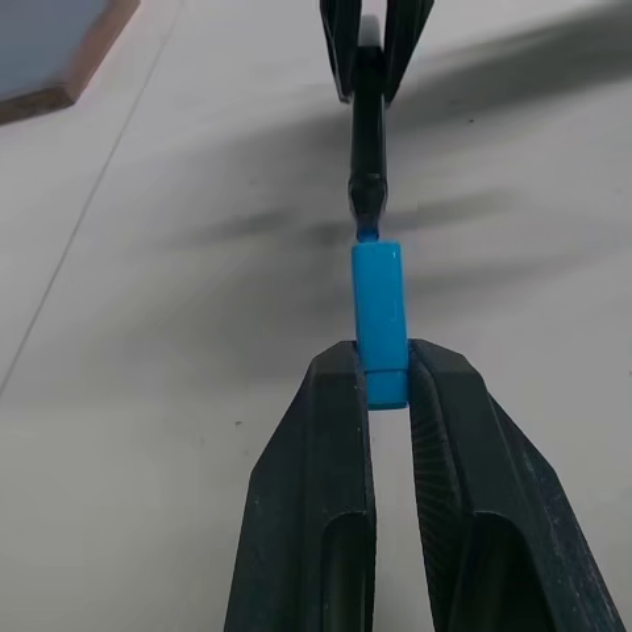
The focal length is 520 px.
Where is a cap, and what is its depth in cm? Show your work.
Position in the image: (378, 316)
Opposite edges: (376, 240), (385, 408)
Span in pixels = √((385 − 376)² + (408 − 240)²) = 168 px
Real span ≈ 3.4 cm
Distance = focal length × real span / span in pixels = 520 × 3.4 / 168 = 10.5 cm
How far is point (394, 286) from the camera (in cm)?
10.2
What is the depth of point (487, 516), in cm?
6.0
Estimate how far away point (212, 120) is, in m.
0.32
